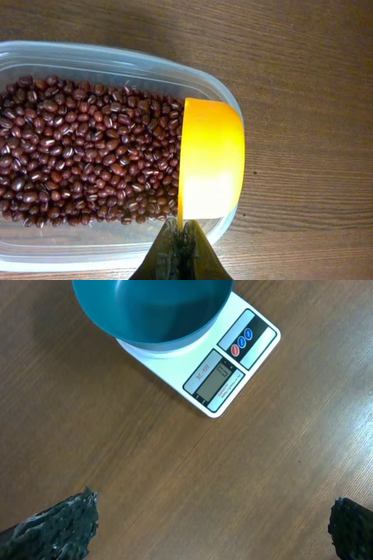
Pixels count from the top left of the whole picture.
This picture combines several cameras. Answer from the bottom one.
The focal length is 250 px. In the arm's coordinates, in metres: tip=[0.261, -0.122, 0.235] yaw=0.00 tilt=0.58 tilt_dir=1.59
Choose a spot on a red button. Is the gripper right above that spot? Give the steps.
Red button: pixel (236, 349)
Where the gripper would land: (218, 467)
Offset right in the picture: about 0.022 m
Offset up in the picture: about 0.156 m
Picture right, in the arm's axes = (cos(yaw), sin(yaw)) = (cos(0.00), sin(0.00)) = (1.000, 0.000)
Picture up, in the arm's axes = (-sin(yaw), cos(yaw)) = (0.000, 1.000)
Move = offset right * picture right + offset up * picture up = 0.022 * (1.000, 0.000) + 0.156 * (0.000, 1.000) = (0.022, 0.156) m
Goal = tip + move = (0.261, -0.122) + (0.022, 0.156) = (0.283, 0.034) m
Length of the move = sqrt(0.022^2 + 0.156^2) = 0.158 m
Lined up (within 0.02 m)? 0.158 >= 0.02, so no
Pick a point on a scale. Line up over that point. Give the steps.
Scale: pixel (167, 368)
Where the gripper would land: (218, 467)
Offset right in the picture: about -0.067 m
Offset up in the picture: about 0.128 m
Picture right, in the arm's axes = (cos(yaw), sin(yaw)) = (cos(0.00), sin(0.00)) = (1.000, 0.000)
Picture up, in the arm's axes = (-sin(yaw), cos(yaw)) = (0.000, 1.000)
Move = offset right * picture right + offset up * picture up = -0.067 * (1.000, 0.000) + 0.128 * (0.000, 1.000) = (-0.067, 0.128) m
Goal = tip + move = (0.261, -0.122) + (-0.067, 0.128) = (0.194, 0.006) m
Length of the move = sqrt((-0.067)^2 + 0.128^2) = 0.144 m
Lined up already (within 0.02 m)? 0.144 >= 0.02, so no
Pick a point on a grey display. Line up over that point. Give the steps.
Grey display: pixel (216, 378)
Where the gripper would land: (218, 467)
Offset right in the picture: about -0.004 m
Offset up in the picture: about 0.117 m
Picture right, in the arm's axes = (cos(yaw), sin(yaw)) = (cos(0.00), sin(0.00)) = (1.000, 0.000)
Picture up, in the arm's axes = (-sin(yaw), cos(yaw)) = (0.000, 1.000)
Move = offset right * picture right + offset up * picture up = -0.004 * (1.000, 0.000) + 0.117 * (0.000, 1.000) = (-0.004, 0.117) m
Goal = tip + move = (0.261, -0.122) + (-0.004, 0.117) = (0.257, -0.005) m
Length of the move = sqrt((-0.004)^2 + 0.117^2) = 0.117 m
Lined up already (within 0.02 m)? 0.117 >= 0.02, so no
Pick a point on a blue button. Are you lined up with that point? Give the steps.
Blue button: pixel (247, 337)
Where the gripper would land: (218, 467)
Offset right in the picture: about 0.037 m
Offset up in the picture: about 0.174 m
Picture right, in the arm's axes = (cos(yaw), sin(yaw)) = (cos(0.00), sin(0.00)) = (1.000, 0.000)
Picture up, in the arm's axes = (-sin(yaw), cos(yaw)) = (0.000, 1.000)
Move = offset right * picture right + offset up * picture up = 0.037 * (1.000, 0.000) + 0.174 * (0.000, 1.000) = (0.037, 0.174) m
Goal = tip + move = (0.261, -0.122) + (0.037, 0.174) = (0.298, 0.052) m
Length of the move = sqrt(0.037^2 + 0.174^2) = 0.178 m
Lined up (within 0.02 m)? 0.178 >= 0.02, so no
